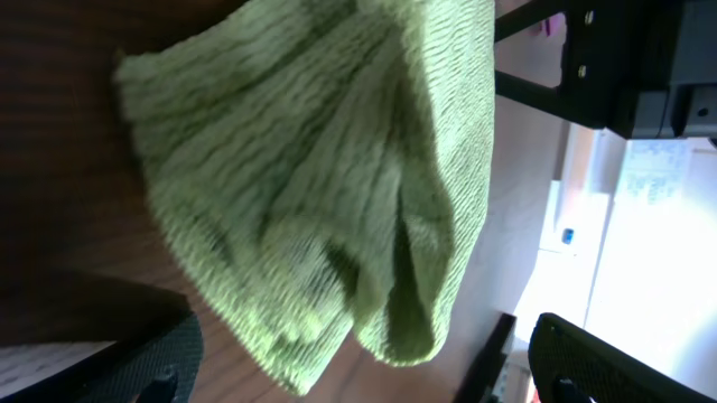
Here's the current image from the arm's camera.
> Quick sanity check: is the lime-green cloth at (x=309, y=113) closer than 4.4 cm to the end effector tips? Answer in JSON.
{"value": false}
